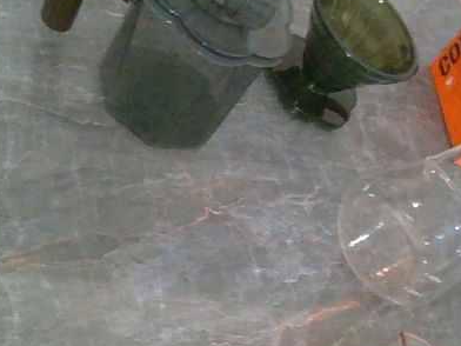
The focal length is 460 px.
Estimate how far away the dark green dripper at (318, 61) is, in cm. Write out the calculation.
Physical span ≈ 12.2 cm
Edges: (277, 90), (394, 9)
Span in the image = √((394 - 277)² + (90 - 9)²) = 142 px
Depth = focal length × physical span / span in the image = 460 × 12.2 / 142 = 39.5 cm
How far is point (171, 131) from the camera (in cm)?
30.5
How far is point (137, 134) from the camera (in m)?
0.310
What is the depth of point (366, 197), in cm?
40.2
